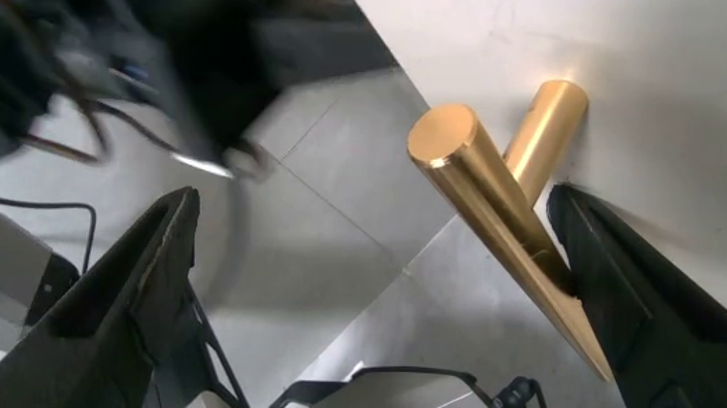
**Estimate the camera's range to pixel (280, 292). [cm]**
82.2 centimetres.

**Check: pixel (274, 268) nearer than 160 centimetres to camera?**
Yes.

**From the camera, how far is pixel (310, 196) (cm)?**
72.0 centimetres.

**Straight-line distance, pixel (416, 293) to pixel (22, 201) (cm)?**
66.9 centimetres.

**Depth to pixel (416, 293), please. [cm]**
90.8 centimetres.

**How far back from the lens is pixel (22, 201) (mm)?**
550 millimetres.

